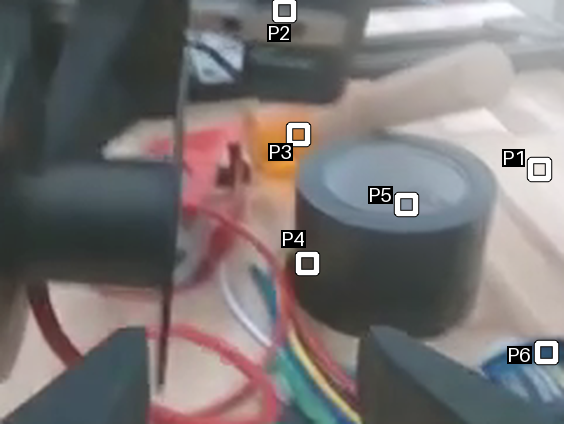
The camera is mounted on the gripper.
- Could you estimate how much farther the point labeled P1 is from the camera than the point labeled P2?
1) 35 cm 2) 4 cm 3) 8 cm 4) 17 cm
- 1
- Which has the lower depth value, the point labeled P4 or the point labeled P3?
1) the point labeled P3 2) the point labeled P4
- 2
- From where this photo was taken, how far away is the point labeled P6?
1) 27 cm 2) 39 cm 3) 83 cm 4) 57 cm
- 2
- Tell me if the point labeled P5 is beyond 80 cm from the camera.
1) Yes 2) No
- 2
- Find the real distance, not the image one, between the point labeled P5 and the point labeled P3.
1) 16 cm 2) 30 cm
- 1
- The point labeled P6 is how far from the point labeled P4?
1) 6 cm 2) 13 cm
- 2
